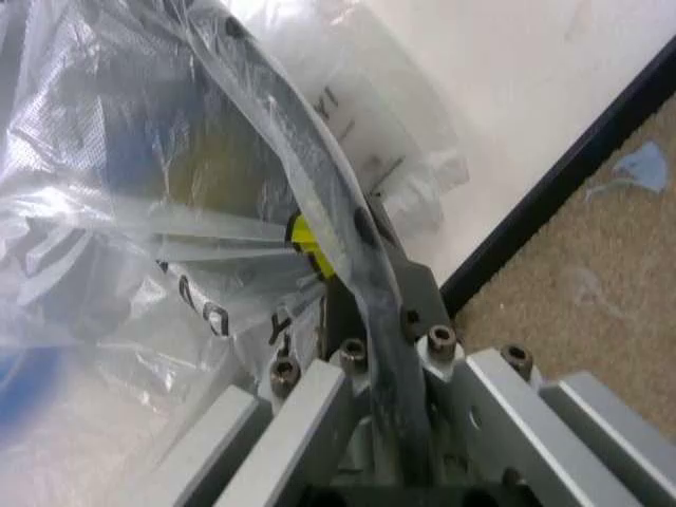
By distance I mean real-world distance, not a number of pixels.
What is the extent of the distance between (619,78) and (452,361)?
444mm

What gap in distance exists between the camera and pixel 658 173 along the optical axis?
1.237 feet

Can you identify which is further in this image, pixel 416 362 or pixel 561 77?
pixel 561 77

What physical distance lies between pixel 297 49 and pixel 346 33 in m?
0.035

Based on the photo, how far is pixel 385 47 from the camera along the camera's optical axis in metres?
0.239

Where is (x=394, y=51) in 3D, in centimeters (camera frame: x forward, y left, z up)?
(24.6, -4.1, 11.1)

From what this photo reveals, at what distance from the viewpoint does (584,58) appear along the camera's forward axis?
0.360 metres

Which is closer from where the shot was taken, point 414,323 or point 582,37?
point 414,323

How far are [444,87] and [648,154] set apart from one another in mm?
259

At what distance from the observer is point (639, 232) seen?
0.369 meters

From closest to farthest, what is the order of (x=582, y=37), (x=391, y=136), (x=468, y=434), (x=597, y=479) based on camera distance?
(x=597, y=479)
(x=468, y=434)
(x=391, y=136)
(x=582, y=37)

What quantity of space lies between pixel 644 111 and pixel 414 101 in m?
0.339

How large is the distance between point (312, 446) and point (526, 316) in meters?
0.433

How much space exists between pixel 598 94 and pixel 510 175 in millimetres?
113

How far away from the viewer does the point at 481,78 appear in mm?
345

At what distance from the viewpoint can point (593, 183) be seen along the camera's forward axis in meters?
0.422

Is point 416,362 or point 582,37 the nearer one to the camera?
point 416,362

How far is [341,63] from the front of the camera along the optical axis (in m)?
0.241

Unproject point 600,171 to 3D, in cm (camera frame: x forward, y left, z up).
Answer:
(42.0, -32.6, 7.9)

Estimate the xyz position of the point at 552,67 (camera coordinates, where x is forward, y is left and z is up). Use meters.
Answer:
(0.357, -0.227, 0.150)

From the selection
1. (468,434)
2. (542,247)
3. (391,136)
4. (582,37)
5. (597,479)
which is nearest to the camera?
(597,479)

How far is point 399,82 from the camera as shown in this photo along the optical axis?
24.9 centimetres

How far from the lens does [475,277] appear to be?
47.2cm
